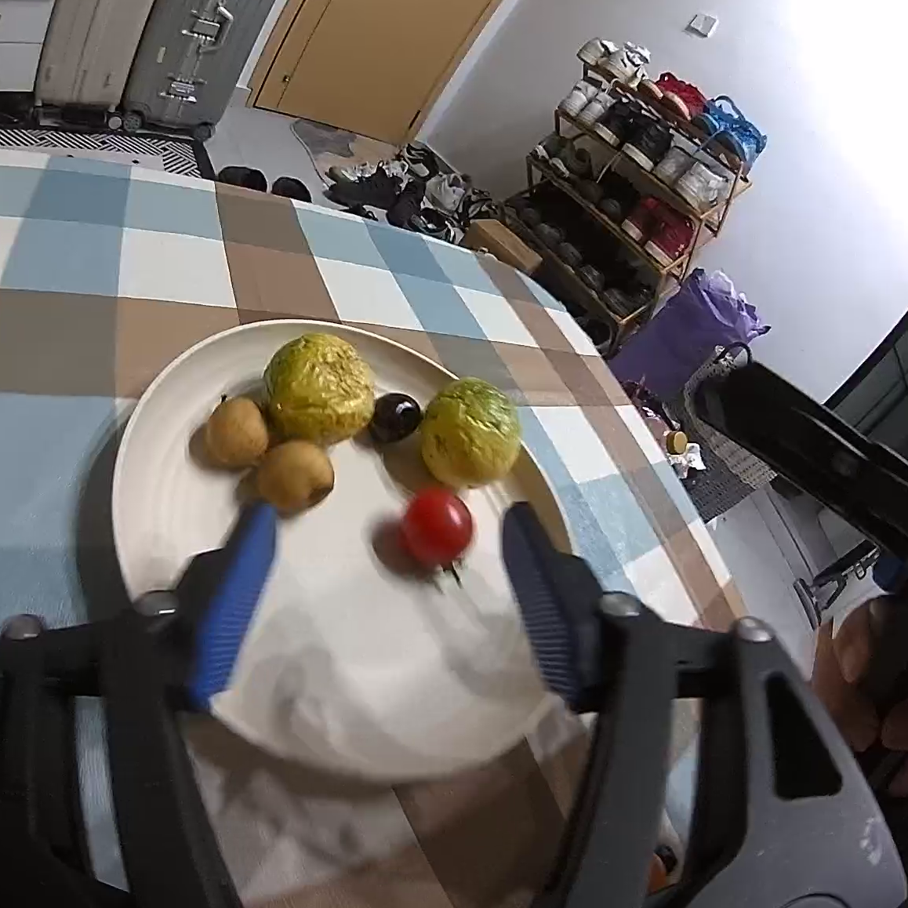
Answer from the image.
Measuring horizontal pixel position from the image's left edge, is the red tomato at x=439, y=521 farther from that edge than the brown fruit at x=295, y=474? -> Yes
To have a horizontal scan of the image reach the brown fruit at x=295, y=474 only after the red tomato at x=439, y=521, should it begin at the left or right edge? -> Right
